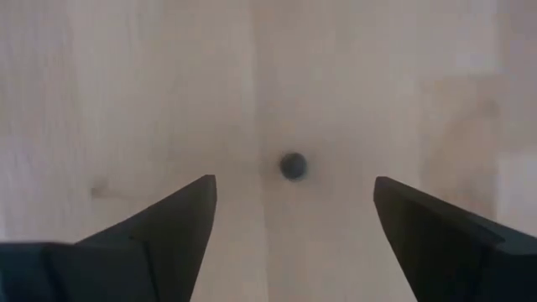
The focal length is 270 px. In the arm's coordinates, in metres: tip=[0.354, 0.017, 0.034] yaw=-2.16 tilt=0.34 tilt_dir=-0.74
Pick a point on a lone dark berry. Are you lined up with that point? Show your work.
Lone dark berry: at (293, 164)
Going straight down, the gripper lands at: (283, 182)
Error right in the picture ≈ 0.006 m
Error up in the picture ≈ 0.010 m
Picture right, in the arm's axes = (cos(yaw), sin(yaw)) = (cos(-2.16), sin(-2.16)) = (-0.556, -0.831)
Picture up, in the arm's axes = (-sin(yaw), cos(yaw)) = (0.831, -0.556)
Move = error right · picture right + error up · picture up = 0.006 · (-0.556, -0.831) + 0.010 · (0.831, -0.556) = (0.005, -0.011) m
Target = tip + move = (0.354, 0.017) + (0.005, -0.011) = (0.359, 0.006) m
Distance to move = √(0.005² + (-0.011)²) = 0.012 m
Lined up (within 0.02 m)? 0.012 < 0.02, so yes
